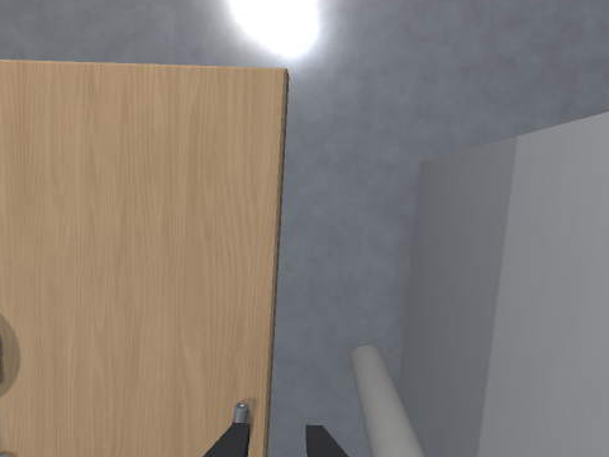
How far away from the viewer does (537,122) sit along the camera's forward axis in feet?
4.087

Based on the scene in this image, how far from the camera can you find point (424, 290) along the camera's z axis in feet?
3.636

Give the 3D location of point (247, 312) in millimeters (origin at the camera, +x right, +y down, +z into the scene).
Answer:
(-41, 61, 328)

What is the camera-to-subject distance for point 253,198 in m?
0.321

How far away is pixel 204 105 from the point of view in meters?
0.317

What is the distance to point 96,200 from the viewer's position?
0.323 m

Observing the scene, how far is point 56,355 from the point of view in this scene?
0.332 m

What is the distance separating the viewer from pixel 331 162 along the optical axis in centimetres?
126.0

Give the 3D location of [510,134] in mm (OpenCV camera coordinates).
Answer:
(525, -237, 1249)

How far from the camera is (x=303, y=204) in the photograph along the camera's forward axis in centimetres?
127.0

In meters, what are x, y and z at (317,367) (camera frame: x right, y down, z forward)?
(0.034, 0.399, 1.305)

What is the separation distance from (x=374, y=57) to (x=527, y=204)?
2.434 ft

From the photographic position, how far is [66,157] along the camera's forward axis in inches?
12.63
